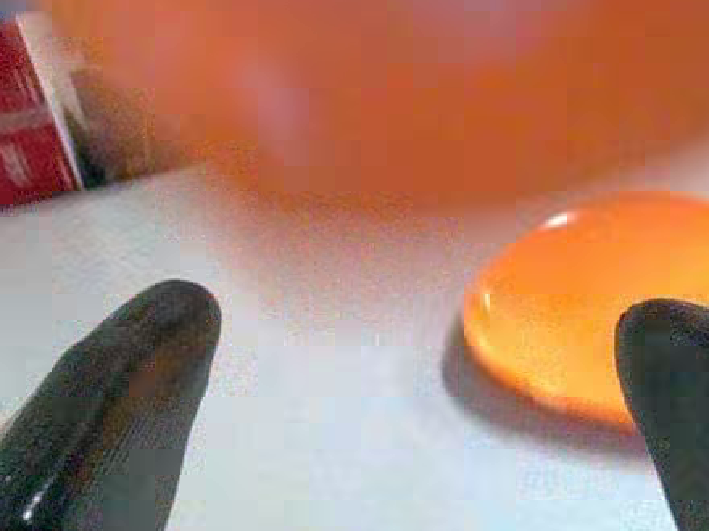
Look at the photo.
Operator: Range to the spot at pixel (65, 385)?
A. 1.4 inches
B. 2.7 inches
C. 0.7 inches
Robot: B. 2.7 inches
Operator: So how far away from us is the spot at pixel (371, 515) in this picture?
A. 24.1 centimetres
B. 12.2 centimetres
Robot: A. 24.1 centimetres
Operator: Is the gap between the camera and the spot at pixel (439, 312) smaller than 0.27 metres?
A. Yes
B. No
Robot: B. No
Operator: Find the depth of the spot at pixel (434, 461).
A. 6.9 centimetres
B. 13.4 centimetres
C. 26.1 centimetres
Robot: C. 26.1 centimetres
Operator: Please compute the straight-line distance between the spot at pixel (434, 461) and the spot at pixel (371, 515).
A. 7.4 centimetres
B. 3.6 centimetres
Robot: B. 3.6 centimetres
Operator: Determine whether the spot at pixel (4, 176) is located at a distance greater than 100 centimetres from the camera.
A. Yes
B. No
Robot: B. No
